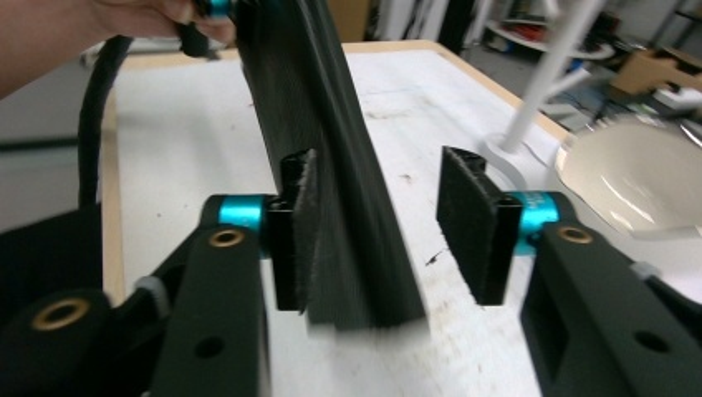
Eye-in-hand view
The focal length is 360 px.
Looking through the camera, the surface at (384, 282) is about 12 cm away.
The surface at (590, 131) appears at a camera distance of 31 cm.
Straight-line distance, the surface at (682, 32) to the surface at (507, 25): 118 cm.
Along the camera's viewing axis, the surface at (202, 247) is 7 cm out.
